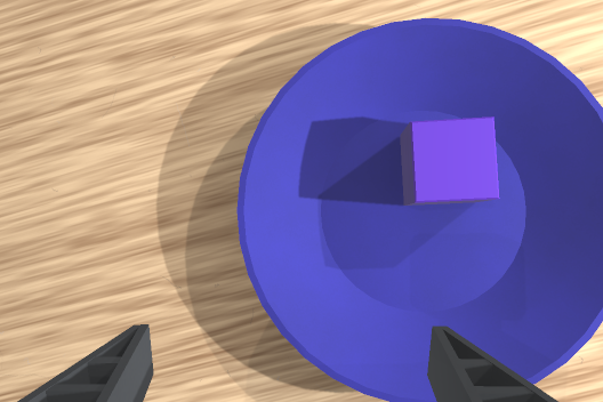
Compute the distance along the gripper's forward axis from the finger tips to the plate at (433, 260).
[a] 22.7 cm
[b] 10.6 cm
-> b
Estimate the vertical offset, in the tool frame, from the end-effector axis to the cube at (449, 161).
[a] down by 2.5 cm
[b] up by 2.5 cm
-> b
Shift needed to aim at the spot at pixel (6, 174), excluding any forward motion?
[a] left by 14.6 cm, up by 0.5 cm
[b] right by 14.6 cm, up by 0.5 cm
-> a
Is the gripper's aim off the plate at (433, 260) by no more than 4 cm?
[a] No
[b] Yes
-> a
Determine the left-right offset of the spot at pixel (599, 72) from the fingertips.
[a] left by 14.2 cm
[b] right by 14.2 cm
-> b
